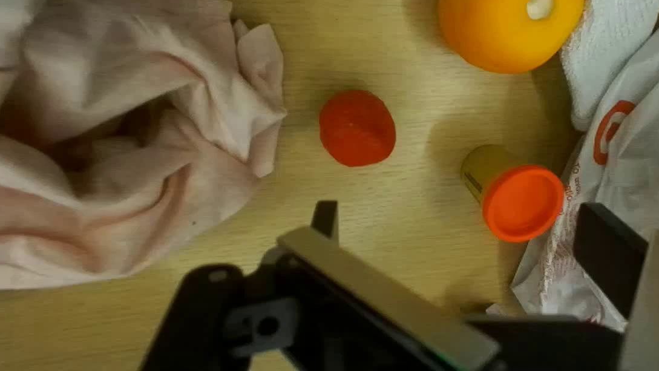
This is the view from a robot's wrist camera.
Q: When you look at this picture and think about how far things are from the camera, which would you say is nearer, the orange-lidded jar or the crumpled pink cloth? Answer in a sentence.
A: Comparing the orange-lidded jar with the crumpled pink cloth, the nearer to the camera is the crumpled pink cloth.
Q: How wide is the small red ball where the fingers would close on it? Answer in a sentence.
A: A gripper closing on the small red ball needs an opening of about 4.2 cm.
Q: I'd like the distance from the camera to the small red ball. Answer in a sentence.
A: The small red ball appears at a camera distance of 23.7 cm.
Q: the orange or the white towel nearer to camera
Answer in a sentence.
A: Out of the orange and the white towel, closest to the camera is the orange.
